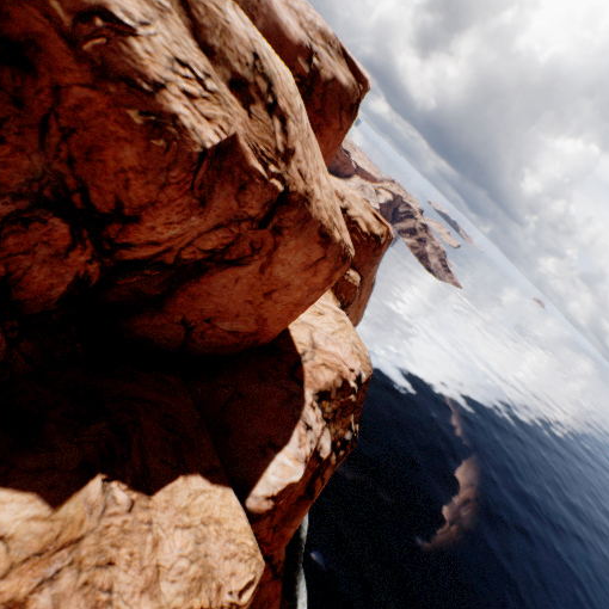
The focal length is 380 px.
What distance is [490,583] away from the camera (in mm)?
40592

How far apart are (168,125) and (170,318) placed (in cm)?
866

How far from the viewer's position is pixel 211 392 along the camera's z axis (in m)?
19.0

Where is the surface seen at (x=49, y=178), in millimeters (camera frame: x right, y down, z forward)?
(-5904, -2884, 9729)

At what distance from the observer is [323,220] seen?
17.7 metres

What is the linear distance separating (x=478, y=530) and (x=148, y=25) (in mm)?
57730

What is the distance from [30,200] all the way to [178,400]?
7930mm

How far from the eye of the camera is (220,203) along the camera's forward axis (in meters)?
12.5

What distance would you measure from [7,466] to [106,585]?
387cm

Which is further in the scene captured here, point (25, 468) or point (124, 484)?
point (124, 484)

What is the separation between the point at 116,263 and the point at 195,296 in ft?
15.2

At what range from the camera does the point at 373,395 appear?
53.9 meters

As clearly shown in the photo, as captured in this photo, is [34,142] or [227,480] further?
[227,480]

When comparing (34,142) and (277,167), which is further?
(277,167)

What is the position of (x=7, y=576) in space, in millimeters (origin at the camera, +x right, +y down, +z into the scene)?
(-5963, 5530, 7831)

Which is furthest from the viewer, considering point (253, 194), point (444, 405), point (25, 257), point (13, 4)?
point (444, 405)

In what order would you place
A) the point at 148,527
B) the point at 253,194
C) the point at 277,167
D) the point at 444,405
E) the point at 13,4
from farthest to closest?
1. the point at 444,405
2. the point at 277,167
3. the point at 253,194
4. the point at 148,527
5. the point at 13,4

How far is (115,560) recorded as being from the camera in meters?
9.85

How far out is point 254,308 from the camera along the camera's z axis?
18.7 metres

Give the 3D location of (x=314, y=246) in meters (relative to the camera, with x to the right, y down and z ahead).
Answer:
(0.56, -2.61, 18.07)

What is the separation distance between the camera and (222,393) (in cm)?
1921

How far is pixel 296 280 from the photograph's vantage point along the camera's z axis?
18875 mm

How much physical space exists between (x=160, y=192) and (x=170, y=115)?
191 cm
